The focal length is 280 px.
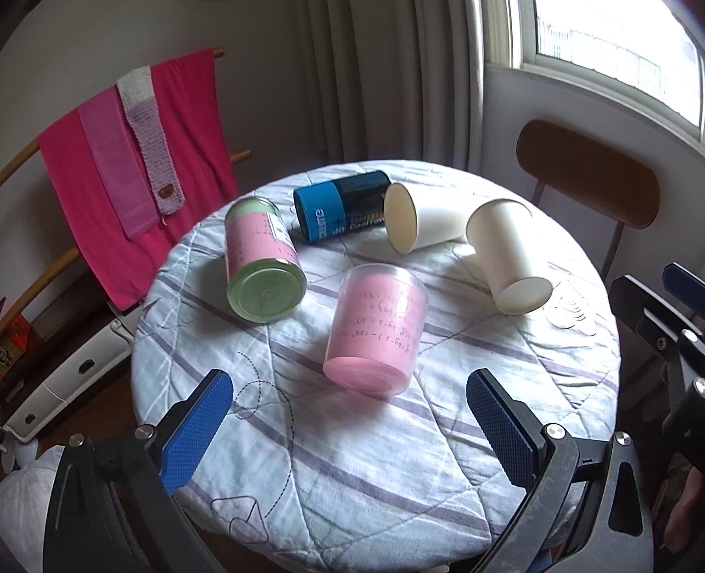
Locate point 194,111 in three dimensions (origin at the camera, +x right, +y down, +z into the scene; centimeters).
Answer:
(-55.4, -62.0, 74.2)

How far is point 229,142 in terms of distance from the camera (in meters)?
1.098

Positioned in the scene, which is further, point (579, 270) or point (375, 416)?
point (579, 270)

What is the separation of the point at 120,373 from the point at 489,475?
1.436 metres

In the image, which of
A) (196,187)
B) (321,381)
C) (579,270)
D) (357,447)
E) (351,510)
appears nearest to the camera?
(351,510)

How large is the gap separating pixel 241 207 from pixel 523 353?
29.7cm

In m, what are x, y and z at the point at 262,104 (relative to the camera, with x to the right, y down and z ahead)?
(-0.426, -0.870, 1.099)

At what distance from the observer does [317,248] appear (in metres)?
0.306

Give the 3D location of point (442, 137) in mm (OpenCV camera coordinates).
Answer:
(290, -479, 783)

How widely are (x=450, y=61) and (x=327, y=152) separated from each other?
0.818m

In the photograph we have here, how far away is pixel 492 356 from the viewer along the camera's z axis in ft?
0.621

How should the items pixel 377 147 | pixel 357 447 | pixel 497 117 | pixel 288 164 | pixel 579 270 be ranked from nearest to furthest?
pixel 357 447 < pixel 579 270 < pixel 497 117 < pixel 377 147 < pixel 288 164

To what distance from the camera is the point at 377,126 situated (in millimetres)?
977

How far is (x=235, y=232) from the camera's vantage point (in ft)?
0.789

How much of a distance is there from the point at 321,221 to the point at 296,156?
125.4cm

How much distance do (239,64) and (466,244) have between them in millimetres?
1324

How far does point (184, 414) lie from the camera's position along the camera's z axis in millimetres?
73

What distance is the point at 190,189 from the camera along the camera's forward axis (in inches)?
33.93

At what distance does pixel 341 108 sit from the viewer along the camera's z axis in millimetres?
1002

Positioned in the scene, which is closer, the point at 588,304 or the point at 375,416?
the point at 375,416

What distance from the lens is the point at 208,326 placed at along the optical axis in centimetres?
23.8

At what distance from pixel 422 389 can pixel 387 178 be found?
0.751ft

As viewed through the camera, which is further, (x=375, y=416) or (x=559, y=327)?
(x=559, y=327)
